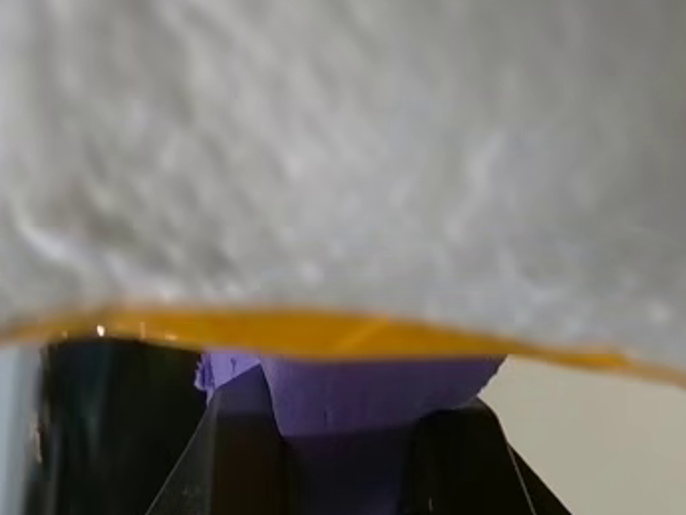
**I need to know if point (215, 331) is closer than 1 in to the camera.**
nope

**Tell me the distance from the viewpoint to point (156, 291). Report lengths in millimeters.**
~60 mm

